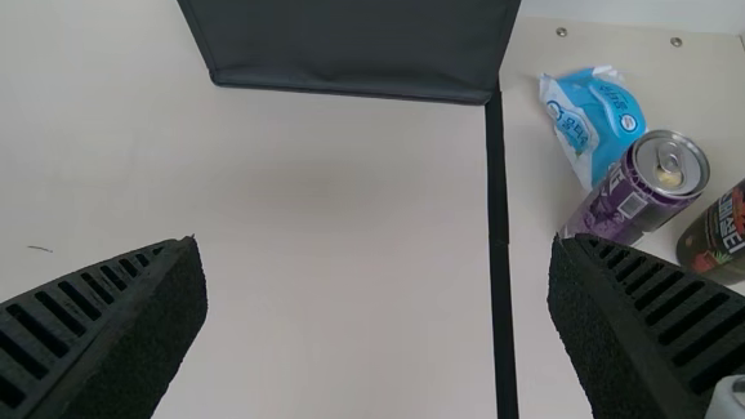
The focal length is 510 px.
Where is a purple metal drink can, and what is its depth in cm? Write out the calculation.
Pixel: (660, 175)
Edges: (608, 170), (662, 224)
Size in pixels = sqrt((662 - 608)^2 + (224 - 170)^2) = 76 px
Actual size: about 5.3 cm
Depth = focal length * actual size / size in pixels = 510 * 5.3 / 76 = 35.6 cm
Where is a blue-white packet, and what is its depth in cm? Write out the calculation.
Pixel: (597, 115)
Edges: (558, 136), (634, 98)
Size in pixels = sqrt((634 - 558)^2 + (136 - 98)^2) = 85 px
Actual size: about 7.9 cm
Depth = focal length * actual size / size in pixels = 510 * 7.9 / 85 = 47.4 cm
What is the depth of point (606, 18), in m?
0.596
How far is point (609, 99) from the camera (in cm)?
46.7
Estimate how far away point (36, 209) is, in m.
0.455
